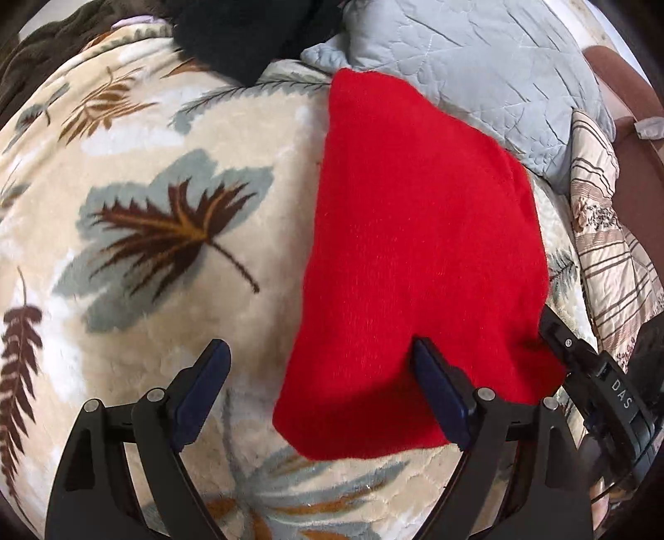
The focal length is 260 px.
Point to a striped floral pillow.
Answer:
[610,241]

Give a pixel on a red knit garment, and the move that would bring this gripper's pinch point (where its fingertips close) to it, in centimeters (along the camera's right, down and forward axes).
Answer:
[415, 258], offset (4.2, -4.1, -2.4)

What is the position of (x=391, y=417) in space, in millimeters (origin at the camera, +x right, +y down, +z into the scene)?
(29, 61, 92)

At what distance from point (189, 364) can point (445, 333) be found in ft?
0.420

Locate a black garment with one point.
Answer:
(236, 37)

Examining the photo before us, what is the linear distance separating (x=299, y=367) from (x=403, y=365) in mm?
44

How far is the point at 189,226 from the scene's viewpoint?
14.3 cm

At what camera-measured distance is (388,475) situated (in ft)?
0.372

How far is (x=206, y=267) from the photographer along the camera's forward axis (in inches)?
5.39

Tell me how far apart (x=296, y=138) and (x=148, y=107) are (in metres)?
0.163

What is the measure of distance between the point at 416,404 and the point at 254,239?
4.93 inches

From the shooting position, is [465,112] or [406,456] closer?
[406,456]

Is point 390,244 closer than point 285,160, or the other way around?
point 390,244

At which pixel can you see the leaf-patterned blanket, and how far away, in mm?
(165, 165), 154 mm

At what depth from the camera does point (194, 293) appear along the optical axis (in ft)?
0.425

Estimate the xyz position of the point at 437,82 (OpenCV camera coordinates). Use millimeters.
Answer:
(138, -222, 218)

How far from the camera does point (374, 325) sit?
0.328ft

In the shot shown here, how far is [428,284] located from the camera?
0.107 metres

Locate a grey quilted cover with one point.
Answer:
(477, 70)

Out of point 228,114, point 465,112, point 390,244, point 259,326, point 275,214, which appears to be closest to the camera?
point 390,244

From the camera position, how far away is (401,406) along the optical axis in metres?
0.094

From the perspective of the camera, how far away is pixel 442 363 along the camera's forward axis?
85mm

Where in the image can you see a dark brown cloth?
[37, 54]
